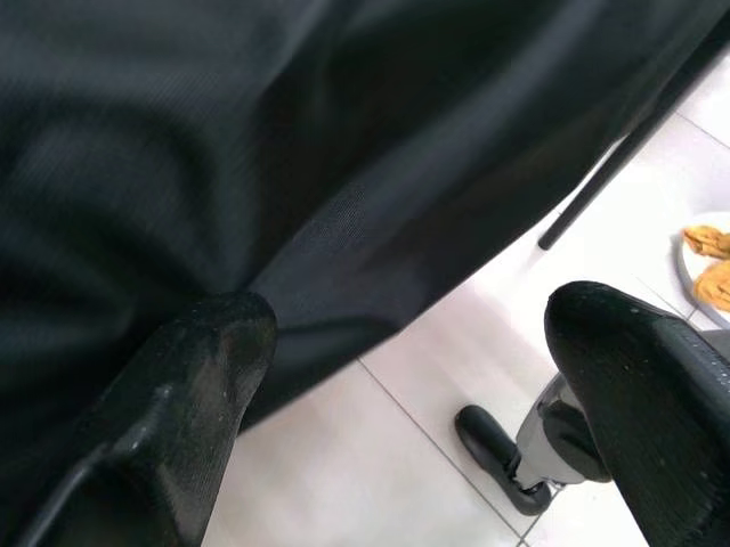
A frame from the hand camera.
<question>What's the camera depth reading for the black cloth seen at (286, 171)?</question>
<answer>9.0 centimeters</answer>
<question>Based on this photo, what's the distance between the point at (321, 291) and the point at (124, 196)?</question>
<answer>5.2 centimeters</answer>
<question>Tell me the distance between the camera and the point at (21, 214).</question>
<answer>6.7 centimeters</answer>
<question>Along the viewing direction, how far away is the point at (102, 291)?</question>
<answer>7.6 centimeters</answer>
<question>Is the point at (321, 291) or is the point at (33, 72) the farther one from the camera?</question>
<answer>The point at (321, 291)</answer>
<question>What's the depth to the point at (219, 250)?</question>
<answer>8.5 centimeters</answer>
